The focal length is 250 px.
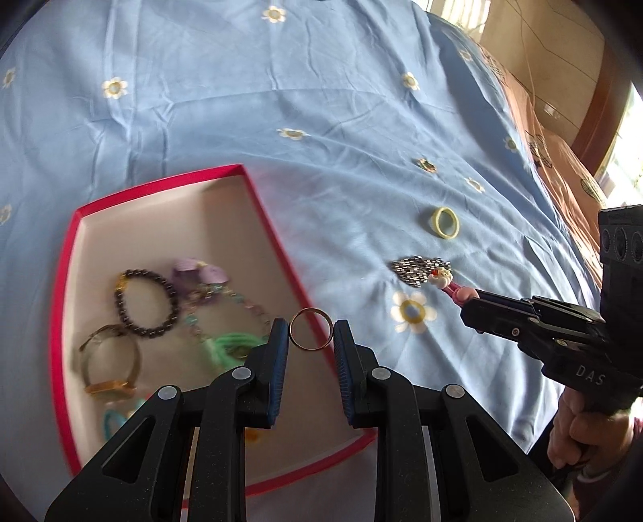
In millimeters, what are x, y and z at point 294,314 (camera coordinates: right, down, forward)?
(-12, 38, 186)

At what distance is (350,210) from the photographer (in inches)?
10.47

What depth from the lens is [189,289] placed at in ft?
0.57

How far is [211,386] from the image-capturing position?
0.07 metres

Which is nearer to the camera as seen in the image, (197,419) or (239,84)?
(197,419)

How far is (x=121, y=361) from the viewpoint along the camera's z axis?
5.38 inches

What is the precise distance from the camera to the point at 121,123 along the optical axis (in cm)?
26.4

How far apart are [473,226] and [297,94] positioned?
0.36 m

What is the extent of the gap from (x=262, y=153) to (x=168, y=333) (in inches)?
9.66

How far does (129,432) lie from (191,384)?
10.9 centimetres

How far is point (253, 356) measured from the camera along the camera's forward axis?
91 mm

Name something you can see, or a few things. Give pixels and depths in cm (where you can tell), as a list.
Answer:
- thin gold ring [311, 320]
- blue flowered bedsheet [281, 80]: 35.6 cm
- red box [64, 289]
- dark bead bracelet [145, 302]
- clip [444, 281]: 14.8 cm
- gold watch [110, 371]: 12.9 cm

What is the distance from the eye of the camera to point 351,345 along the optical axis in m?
0.10

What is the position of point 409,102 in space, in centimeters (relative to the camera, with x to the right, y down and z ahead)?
(21.7, -35.4, 42.9)

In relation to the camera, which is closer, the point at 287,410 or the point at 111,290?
the point at 287,410

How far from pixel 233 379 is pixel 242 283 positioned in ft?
0.42

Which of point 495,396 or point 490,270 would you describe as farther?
point 490,270

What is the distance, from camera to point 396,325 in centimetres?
19.3
